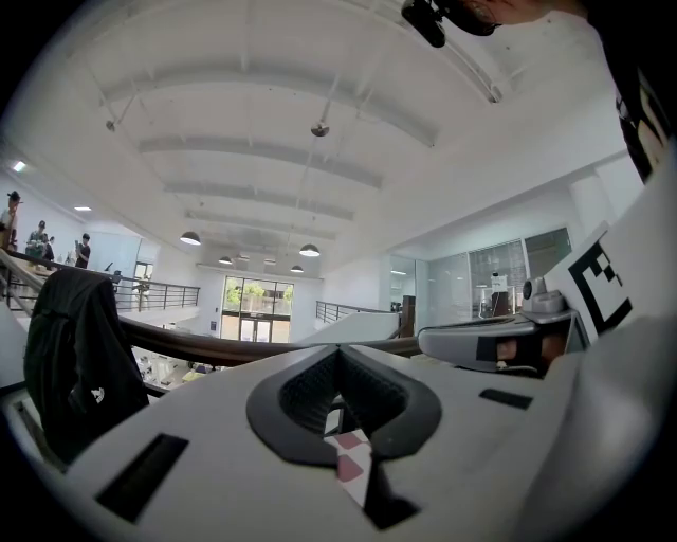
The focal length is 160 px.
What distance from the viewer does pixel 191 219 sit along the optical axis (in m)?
3.770

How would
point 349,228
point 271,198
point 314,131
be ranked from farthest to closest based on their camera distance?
point 349,228 → point 271,198 → point 314,131

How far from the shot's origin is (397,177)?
2.769 m

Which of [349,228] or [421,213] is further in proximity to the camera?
[349,228]

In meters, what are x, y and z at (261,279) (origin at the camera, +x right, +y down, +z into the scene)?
(-2.906, 0.418, 5.766)

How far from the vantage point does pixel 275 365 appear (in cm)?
7.3

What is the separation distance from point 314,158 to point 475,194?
2660 millimetres

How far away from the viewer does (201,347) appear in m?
0.338

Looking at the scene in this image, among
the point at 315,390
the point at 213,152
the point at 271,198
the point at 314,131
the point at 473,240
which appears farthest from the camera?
the point at 271,198

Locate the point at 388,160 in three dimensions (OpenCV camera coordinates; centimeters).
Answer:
(92.9, -198.0, 249.7)

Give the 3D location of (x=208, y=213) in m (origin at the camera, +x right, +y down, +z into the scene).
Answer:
(-3.875, -1.685, 3.892)

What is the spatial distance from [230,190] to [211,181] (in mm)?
510

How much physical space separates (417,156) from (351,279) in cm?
324.5

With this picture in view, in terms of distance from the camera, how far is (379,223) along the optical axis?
3.269 metres

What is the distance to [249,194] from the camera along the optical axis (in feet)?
11.234

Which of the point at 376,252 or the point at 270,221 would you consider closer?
the point at 376,252

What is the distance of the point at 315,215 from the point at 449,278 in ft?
12.624

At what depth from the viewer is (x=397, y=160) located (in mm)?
2457

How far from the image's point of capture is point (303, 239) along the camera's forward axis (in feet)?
17.261

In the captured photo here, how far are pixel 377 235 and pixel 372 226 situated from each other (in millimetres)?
299

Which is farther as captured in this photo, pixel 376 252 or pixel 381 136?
pixel 376 252

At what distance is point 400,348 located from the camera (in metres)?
0.562

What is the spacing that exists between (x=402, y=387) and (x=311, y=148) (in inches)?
123.15
